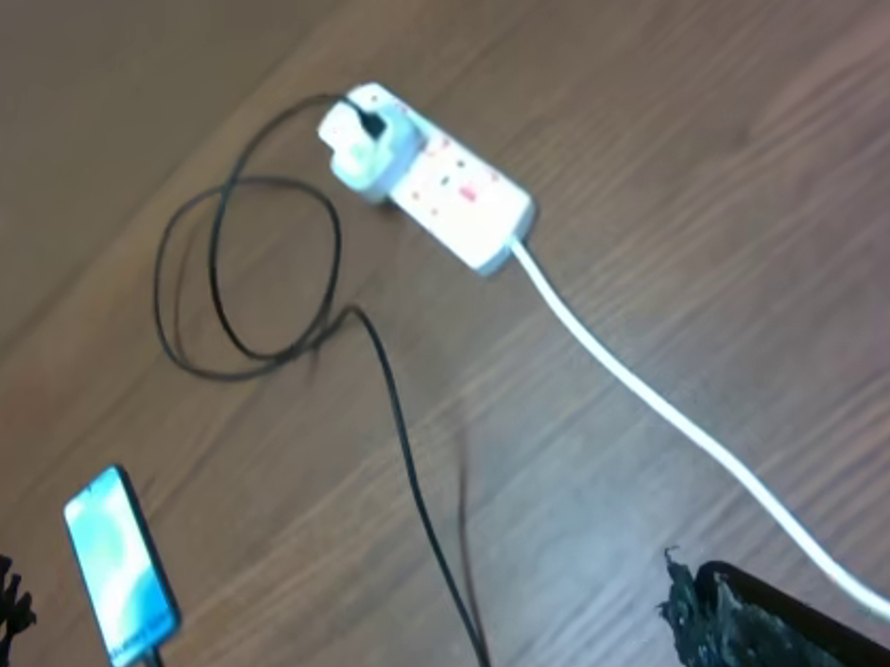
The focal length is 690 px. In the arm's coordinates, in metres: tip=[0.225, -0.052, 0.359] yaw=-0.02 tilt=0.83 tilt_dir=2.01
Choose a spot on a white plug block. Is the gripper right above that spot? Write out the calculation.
White plug block: pixel (461, 198)
Spot straight below the gripper: (624, 560)
Error right in the picture ≈ -0.085 m
Error up in the picture ≈ 0.251 m
Picture right, in the arm's axes = (cos(yaw), sin(yaw)) = (cos(-0.02), sin(-0.02)) = (1.000, -0.020)
Picture up, in the arm's axes = (-sin(yaw), cos(yaw)) = (0.020, 1.000)
Move = error right × picture right + error up × picture up = -0.085 × (1.000, -0.020) + 0.251 × (0.020, 1.000) = (-0.080, 0.253) m
Goal = tip + move = (0.225, -0.052) + (-0.080, 0.253) = (0.145, 0.201) m
Length of the move = √((-0.080)² + 0.253²) = 0.265 m
Lined up (within 0.02 m)? 0.265 ≥ 0.02, so no
